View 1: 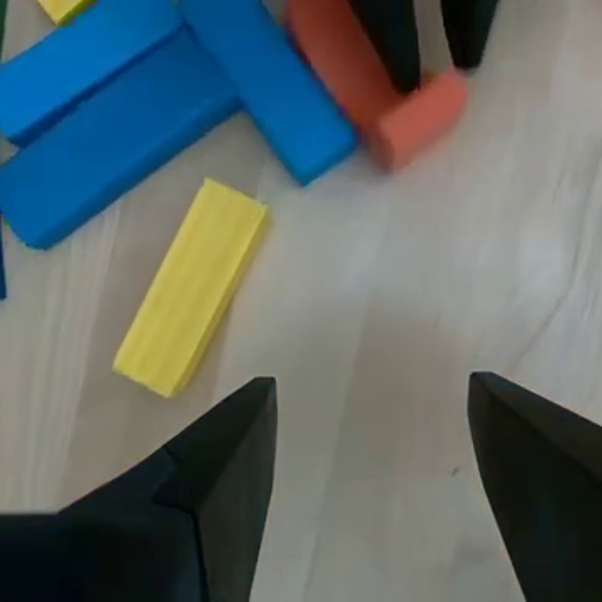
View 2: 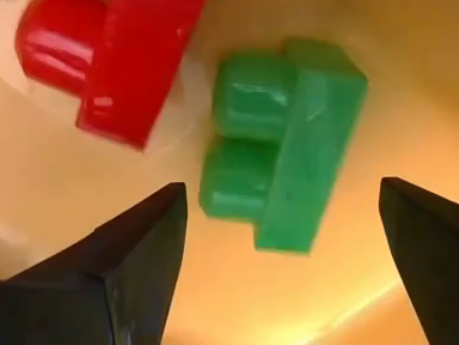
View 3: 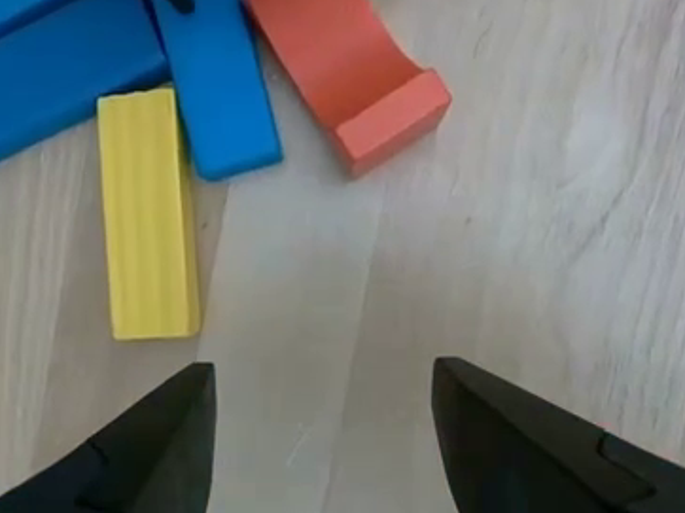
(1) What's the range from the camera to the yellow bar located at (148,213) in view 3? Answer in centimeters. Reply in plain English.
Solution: Approximately 17.9 cm.
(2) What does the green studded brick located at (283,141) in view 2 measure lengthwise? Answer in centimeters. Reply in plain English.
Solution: 6.9 cm end to end.
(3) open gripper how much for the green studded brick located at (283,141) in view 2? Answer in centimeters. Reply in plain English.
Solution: About 3.7 cm.
